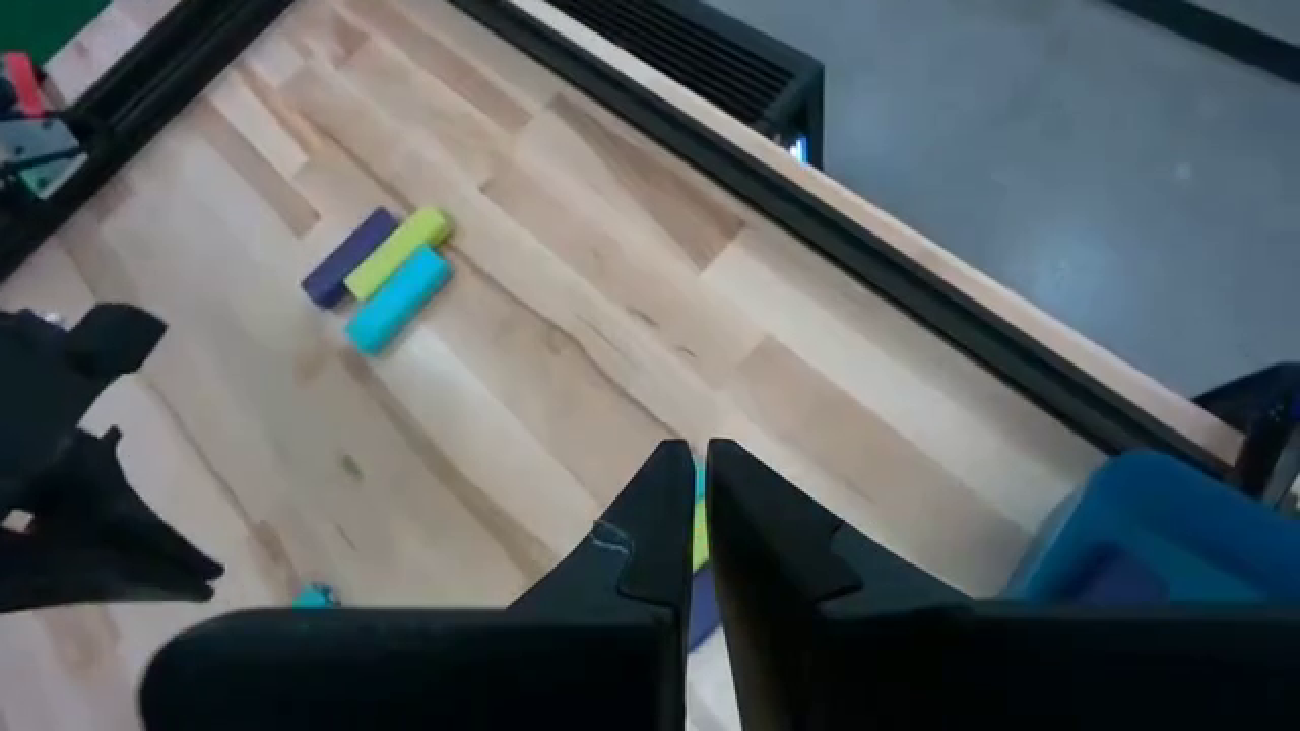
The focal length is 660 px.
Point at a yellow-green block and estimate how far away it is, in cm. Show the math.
Location: (427, 230)
Opposite edges: (354, 296), (442, 214)
Size in pixels = √((442 - 354)² + (296 - 214)²) = 120 px
Real size ≈ 7.7 cm
Distance from the camera = focal length × real size / size in pixels = 660 × 7.7 / 120 = 42.4 cm
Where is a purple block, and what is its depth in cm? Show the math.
Location: (321, 285)
Opposite edges: (314, 299), (394, 218)
Size in pixels = √((394 - 314)² + (299 - 218)²) = 114 px
Real size ≈ 7.4 cm
Distance from the camera = focal length × real size / size in pixels = 660 × 7.4 / 114 = 42.8 cm
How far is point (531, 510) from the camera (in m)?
0.37
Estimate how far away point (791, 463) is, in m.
0.34
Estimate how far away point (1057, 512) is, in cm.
28.6
